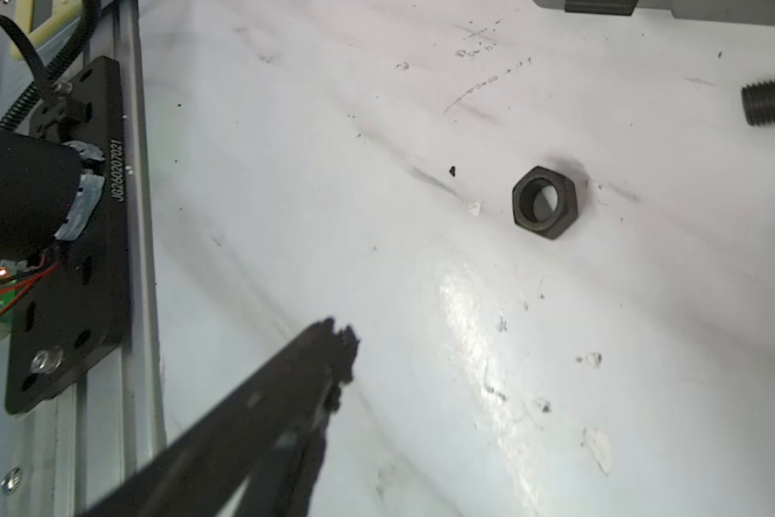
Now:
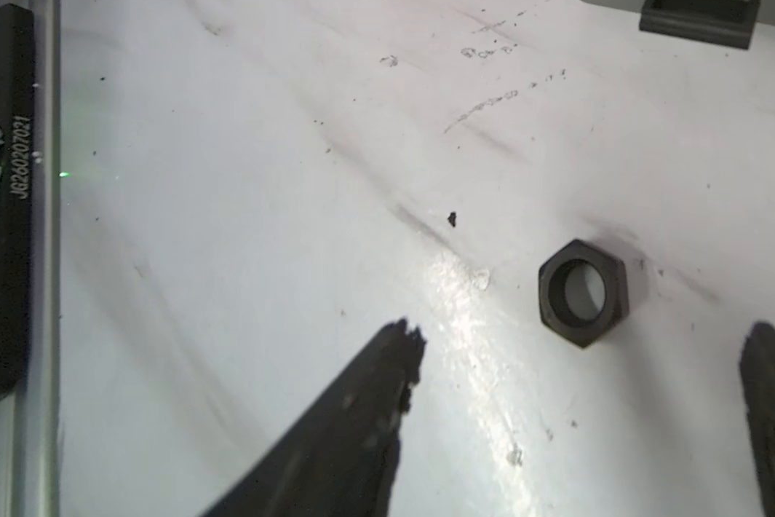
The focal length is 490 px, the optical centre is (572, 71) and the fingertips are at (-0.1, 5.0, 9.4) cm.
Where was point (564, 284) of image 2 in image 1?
[533, 200]
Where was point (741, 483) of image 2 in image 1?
[659, 318]
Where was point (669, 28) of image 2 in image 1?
[580, 8]
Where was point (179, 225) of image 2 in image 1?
[247, 204]
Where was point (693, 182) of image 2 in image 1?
[620, 123]
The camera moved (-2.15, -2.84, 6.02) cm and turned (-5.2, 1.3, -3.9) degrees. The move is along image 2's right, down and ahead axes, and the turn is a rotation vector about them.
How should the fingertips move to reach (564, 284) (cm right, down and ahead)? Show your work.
In image 1: (533, 200)
Lens distortion: small
With the camera's turn undone = (533, 200) rotated by (5.2, -1.3, 3.9) degrees = (516, 150)
Disparity in y = 150 - 284 = -134 px
Pixels from centre = 150 - 71 = 79 px
Depth = (focal length * move down - pixels from centre * move ahead) / disparity = (490 * (-2.84) - 79 * 6.02) / (-134) = (-1391.6 - 475.58) / (-134) = -1867.18 / (-134) = 13.9 cm
Right of the camera ≈ -0.2 cm
Down from the camera ≈ 5.7 cm
From the fingertips = (right, down, depth) - fingertips = (-0.2, 5.7, 13.9) - (-0.1, 5.0, 9.4) = (-0.1, 0.7, 4.5) cm
Would closing now pinch that exact spot? no
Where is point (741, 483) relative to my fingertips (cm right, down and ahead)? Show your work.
In image 1: (659, 318)
Lens distortion: small
With the camera's turn undone = (659, 318) rotated by (5.2, -1.3, 3.9) degrees = (630, 269)
Disparity in y = 269 - 483 = -214 px
Pixels from centre = 269 - 71 = 198 px
Depth = (focal length * move down - pixels from centre * move ahead) / disparity = (490 * (-2.84) - 198 * 6.02) / (-214) = (-1391.6 - 1191.96) / (-214) = -2583.56 / (-214) = 12.1 cm
Right of the camera ≈ 4.2 cm
Down from the camera ≈ 9.6 cm
From the fingertips = (right, down, depth) - fingertips = (4.2, 9.6, 12.1) - (-0.1, 5.0, 9.4) = (4.3, 4.6, 2.7) cm
Would closing now pinch that exact spot? no
